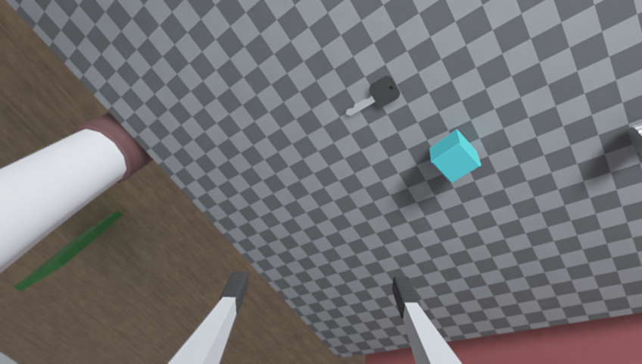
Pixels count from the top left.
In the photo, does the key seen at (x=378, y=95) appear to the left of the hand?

no

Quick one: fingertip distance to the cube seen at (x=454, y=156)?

approx. 230 mm

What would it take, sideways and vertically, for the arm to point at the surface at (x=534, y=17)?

right 176 mm and up 135 mm

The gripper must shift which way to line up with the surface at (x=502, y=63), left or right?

right

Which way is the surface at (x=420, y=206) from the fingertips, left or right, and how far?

right 118 mm

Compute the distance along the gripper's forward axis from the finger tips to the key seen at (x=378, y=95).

approx. 223 mm

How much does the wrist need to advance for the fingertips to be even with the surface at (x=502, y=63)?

approx. 193 mm

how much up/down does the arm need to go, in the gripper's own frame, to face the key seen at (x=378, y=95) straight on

up 71 mm

